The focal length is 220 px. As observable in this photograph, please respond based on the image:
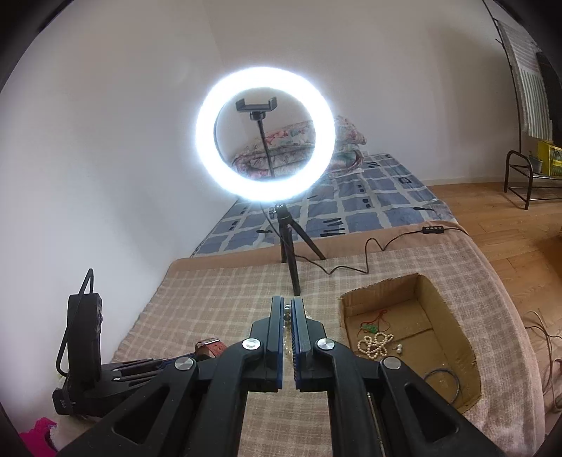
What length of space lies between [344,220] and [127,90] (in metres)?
0.952

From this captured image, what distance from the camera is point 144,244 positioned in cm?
62.1

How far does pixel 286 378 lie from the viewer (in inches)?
12.37

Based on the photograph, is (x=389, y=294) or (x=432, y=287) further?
(x=389, y=294)

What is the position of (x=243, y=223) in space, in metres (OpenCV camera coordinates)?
(-0.174, -0.092, 0.943)

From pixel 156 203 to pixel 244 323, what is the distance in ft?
1.814

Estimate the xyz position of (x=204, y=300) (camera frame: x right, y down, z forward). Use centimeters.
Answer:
(-21.1, 15.1, 54.2)

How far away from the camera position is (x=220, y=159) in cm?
39.4

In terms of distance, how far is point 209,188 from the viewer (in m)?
1.023

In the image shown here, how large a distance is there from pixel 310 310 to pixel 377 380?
37.8 cm

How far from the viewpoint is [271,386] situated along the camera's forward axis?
2.61 inches

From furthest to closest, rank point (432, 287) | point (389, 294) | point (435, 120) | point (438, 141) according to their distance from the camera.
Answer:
point (438, 141)
point (435, 120)
point (389, 294)
point (432, 287)

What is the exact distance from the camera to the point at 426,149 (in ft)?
4.221

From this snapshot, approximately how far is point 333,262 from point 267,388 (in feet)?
1.588

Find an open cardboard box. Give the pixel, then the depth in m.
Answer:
(453, 334), 0.231 m

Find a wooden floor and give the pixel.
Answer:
(520, 225)

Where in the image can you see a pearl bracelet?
(374,343)

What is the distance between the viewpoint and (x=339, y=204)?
843mm

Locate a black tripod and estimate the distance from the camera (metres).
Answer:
(288, 253), 0.476 metres

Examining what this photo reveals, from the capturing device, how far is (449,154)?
123.8cm
